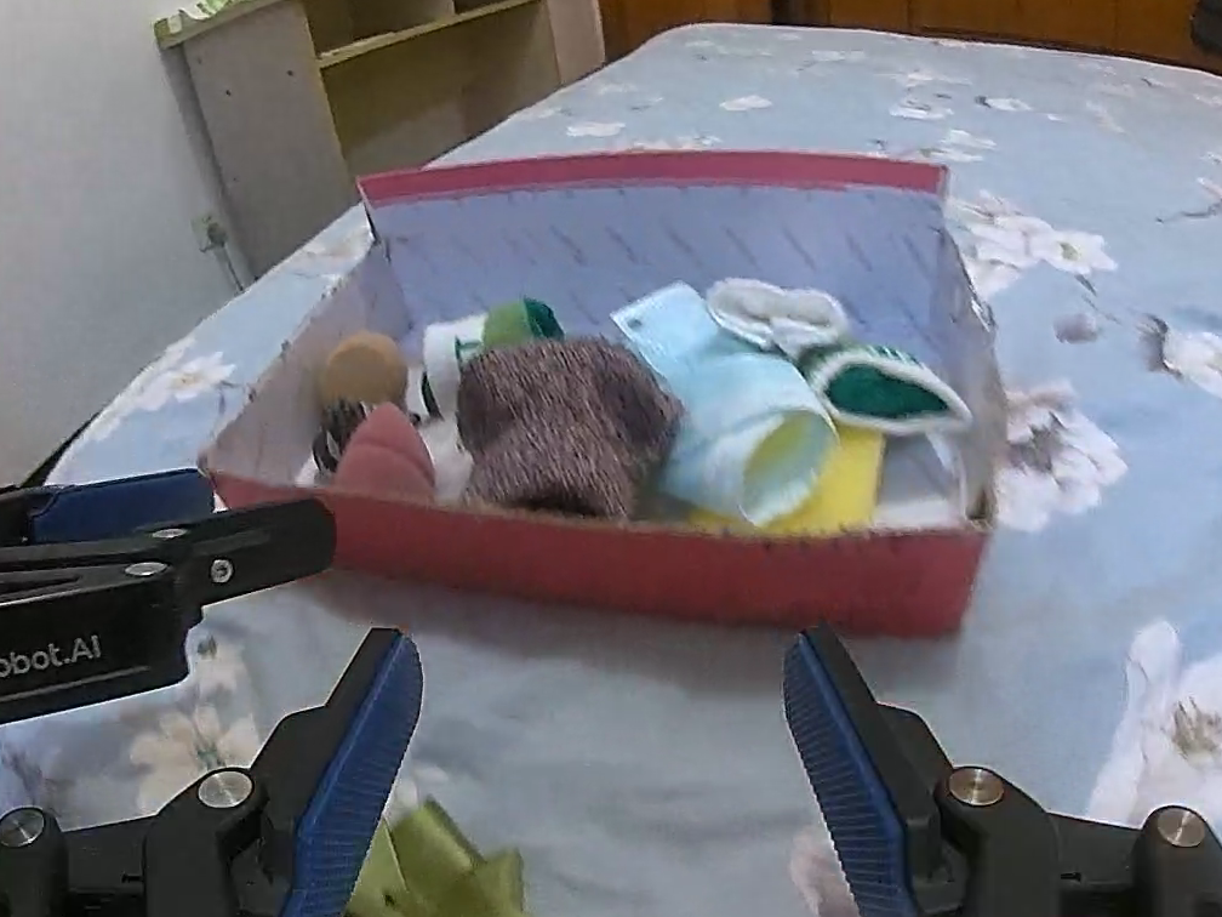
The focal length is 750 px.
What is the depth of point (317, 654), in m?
0.24
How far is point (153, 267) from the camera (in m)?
1.35
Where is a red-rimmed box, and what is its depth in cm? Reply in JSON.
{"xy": [588, 233], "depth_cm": 33.4}
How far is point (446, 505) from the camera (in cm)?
22.1
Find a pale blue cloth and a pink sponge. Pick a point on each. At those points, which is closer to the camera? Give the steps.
Pale blue cloth: at (1126, 189), depth ≈ 46.9 cm
Pink sponge: at (386, 457), depth ≈ 25.5 cm
Compare the depths: 25.5 < 46.9
Closer to the camera: pink sponge
